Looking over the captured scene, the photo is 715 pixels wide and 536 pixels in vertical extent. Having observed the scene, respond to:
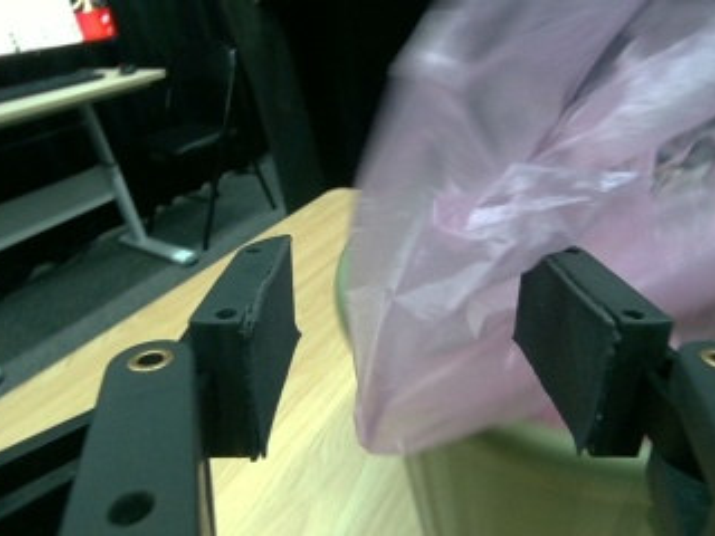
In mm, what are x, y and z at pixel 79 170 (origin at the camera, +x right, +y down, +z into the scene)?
(-1148, -402, 2026)

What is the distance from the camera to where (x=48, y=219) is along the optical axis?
6.329 ft

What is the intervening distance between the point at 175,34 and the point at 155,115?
398 mm

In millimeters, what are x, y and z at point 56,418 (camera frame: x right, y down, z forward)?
(-273, 137, 446)

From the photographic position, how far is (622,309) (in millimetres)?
74

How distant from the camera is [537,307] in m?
0.096

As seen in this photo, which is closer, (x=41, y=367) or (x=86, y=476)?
(x=86, y=476)

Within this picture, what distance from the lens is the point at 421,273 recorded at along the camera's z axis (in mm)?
105

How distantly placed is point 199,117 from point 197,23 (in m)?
0.454

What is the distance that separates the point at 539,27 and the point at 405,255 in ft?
0.213

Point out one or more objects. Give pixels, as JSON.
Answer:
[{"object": "bag", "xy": [570, 146]}]

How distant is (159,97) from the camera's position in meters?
2.234

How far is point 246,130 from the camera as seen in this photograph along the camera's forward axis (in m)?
2.245

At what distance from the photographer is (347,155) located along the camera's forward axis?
169.0 centimetres

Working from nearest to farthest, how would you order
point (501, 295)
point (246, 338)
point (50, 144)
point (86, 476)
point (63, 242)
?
point (86, 476) → point (246, 338) → point (501, 295) → point (50, 144) → point (63, 242)

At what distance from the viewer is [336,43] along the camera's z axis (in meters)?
1.462

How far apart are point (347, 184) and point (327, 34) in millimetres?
504

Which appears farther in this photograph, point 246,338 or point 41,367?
point 41,367
